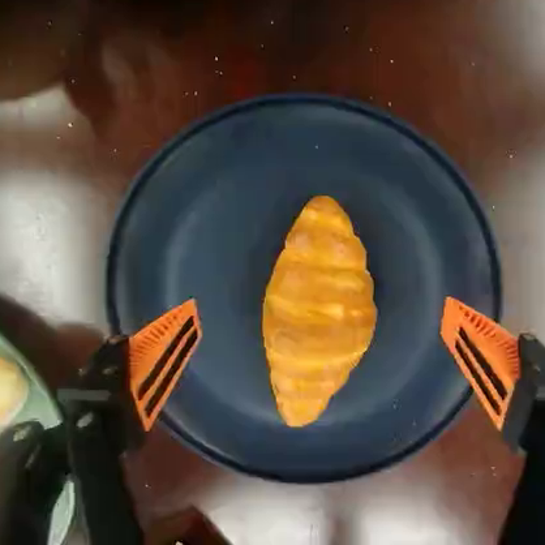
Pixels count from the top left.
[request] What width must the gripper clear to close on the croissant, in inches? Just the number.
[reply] 2.5
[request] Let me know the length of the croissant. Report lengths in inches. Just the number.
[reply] 5.4
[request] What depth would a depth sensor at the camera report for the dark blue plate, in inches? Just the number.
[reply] 8.1
